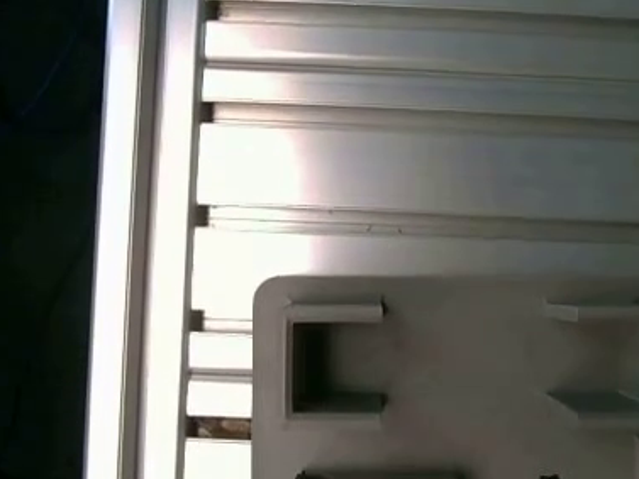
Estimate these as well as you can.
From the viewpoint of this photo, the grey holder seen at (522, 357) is 9.5 inches away.
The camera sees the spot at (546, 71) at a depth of 9.9 inches.
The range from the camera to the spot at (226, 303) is 10.1 inches.
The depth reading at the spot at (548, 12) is 9.9 inches.
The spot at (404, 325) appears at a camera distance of 9.6 inches.
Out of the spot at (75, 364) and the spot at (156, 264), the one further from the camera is the spot at (75, 364).
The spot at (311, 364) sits 9.6 inches from the camera.
